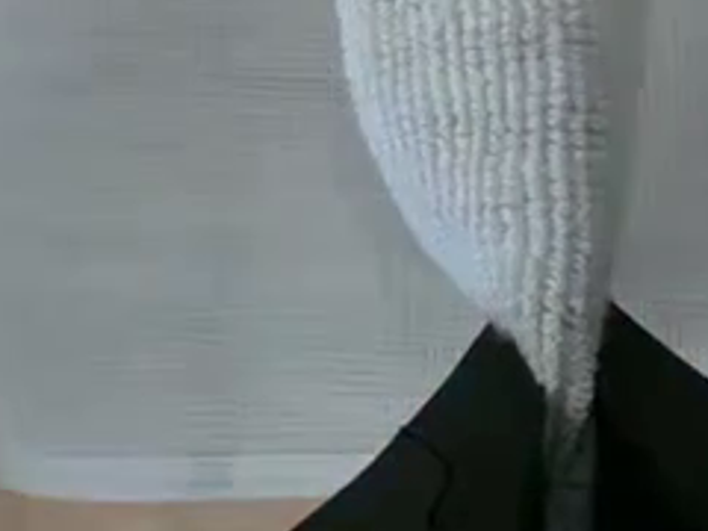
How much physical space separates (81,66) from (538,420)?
0.124 meters

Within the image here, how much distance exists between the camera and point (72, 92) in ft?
0.572

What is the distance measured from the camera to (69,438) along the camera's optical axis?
0.613 ft

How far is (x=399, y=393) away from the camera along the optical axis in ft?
0.580

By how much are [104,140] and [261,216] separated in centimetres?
3.1

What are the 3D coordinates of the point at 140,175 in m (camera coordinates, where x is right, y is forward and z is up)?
(-0.037, 0.176, 0.016)

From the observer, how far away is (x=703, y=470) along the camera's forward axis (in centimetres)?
6.6

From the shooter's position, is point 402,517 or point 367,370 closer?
point 402,517

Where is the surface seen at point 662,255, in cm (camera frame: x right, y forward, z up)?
(5.4, 16.3, 0.2)

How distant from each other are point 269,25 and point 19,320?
7.1 centimetres

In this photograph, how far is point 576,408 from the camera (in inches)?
3.50

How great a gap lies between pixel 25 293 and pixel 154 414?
32mm

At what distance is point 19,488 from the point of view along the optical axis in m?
0.191

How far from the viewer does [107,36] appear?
0.563ft

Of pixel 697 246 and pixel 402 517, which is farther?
pixel 697 246

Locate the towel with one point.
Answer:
(470, 84)

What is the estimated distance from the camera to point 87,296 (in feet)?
0.595

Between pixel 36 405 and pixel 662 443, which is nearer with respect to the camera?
pixel 662 443
